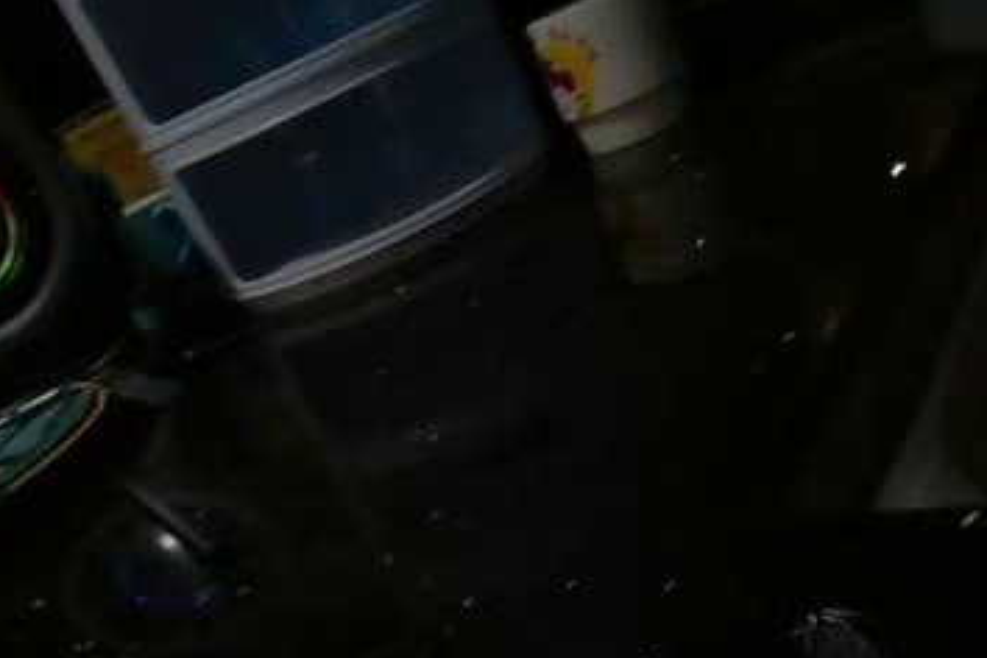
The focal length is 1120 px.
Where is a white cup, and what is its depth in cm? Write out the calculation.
Pixel: (609, 48)
Edges: (553, 89), (675, 41)
Apparent size = sqrt((675 - 553)^2 + (89 - 41)^2) = 131 px
Physical size ≈ 7.5 cm
Distance = focal length * physical size / apparent size = 1120 * 7.5 / 131 = 64.1 cm
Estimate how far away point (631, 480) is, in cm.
28.1
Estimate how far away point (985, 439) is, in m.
0.34
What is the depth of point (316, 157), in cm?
64.2
